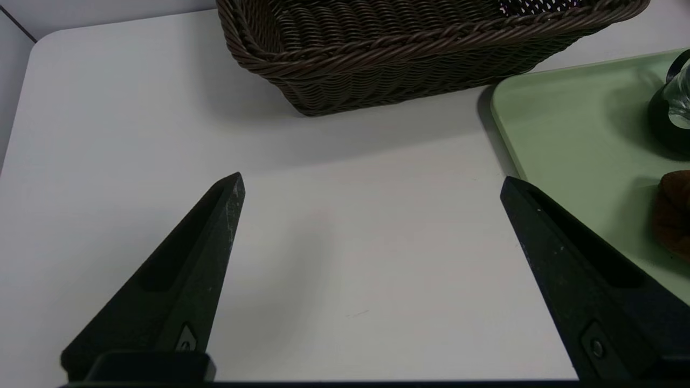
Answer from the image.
Determine whether the brown basket at (404, 54) or the surface at (329, 89) is closer to the camera. Answer in a sentence. Answer: Of the brown basket at (404, 54) and the surface at (329, 89), the lower depth value goes to the brown basket at (404, 54).
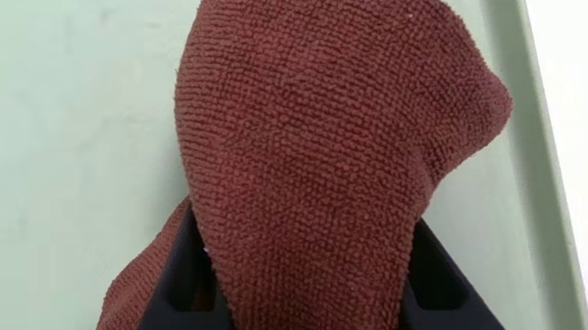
Determine whether the surface at (14, 19) or the towel at (318, 100) is closer to the camera. Answer in a sentence. Answer: Of the surface at (14, 19) and the towel at (318, 100), the lower depth value goes to the towel at (318, 100).
